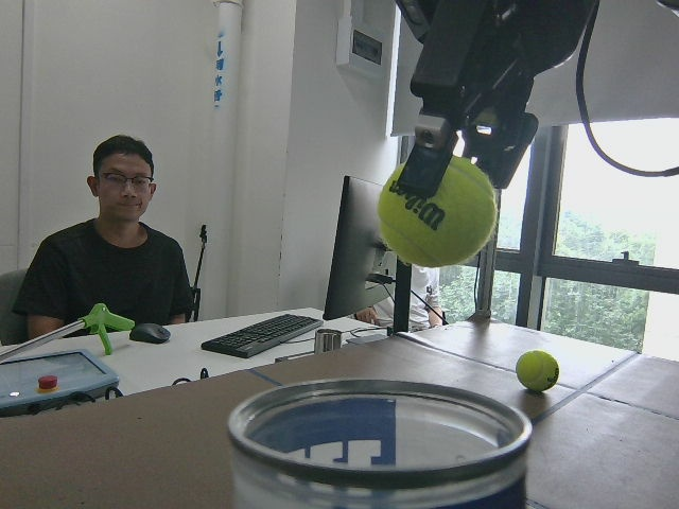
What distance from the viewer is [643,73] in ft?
7.038

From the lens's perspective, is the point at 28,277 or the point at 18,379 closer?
the point at 18,379

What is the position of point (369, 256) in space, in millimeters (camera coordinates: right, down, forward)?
(75, -3, 1240)

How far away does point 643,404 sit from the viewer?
79.0 cm

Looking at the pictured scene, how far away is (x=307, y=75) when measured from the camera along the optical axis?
2.503m

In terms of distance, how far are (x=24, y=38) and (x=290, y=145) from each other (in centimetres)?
127.8

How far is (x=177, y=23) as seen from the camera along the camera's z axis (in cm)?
271.6

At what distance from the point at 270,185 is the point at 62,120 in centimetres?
103.6

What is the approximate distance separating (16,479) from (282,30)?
240.1 centimetres

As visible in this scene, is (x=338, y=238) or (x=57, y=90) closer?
(x=338, y=238)

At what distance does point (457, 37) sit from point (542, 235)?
2.615 meters

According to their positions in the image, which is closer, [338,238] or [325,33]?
[338,238]

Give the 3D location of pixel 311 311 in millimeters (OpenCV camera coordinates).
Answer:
(-106, 200, 1834)

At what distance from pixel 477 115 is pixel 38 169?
254.0 centimetres

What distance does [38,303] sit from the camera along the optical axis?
4.725ft

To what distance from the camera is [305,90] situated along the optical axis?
2.511 metres

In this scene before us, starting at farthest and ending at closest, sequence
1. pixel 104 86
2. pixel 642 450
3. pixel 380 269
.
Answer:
pixel 104 86, pixel 380 269, pixel 642 450

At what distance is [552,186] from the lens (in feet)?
8.729

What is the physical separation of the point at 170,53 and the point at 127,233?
1.533 m

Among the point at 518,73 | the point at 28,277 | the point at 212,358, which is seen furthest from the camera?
the point at 28,277

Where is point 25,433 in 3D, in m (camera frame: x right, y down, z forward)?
(-0.353, 0.198, 0.551)

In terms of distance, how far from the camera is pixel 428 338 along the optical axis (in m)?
1.130

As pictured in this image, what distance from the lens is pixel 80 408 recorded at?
628mm
